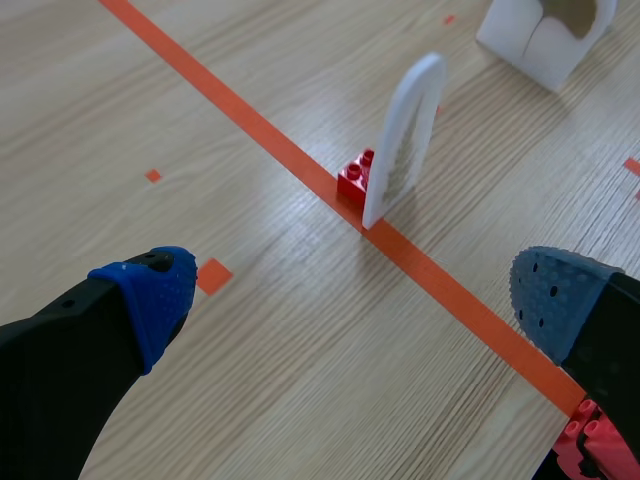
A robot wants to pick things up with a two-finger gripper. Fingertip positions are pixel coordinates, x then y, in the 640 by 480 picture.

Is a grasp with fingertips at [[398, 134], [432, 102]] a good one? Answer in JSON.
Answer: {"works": false, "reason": "too_narrow"}

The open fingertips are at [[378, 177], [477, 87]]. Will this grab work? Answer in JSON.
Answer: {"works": false, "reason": "slips"}

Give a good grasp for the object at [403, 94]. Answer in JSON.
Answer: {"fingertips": [[374, 85], [448, 148]]}

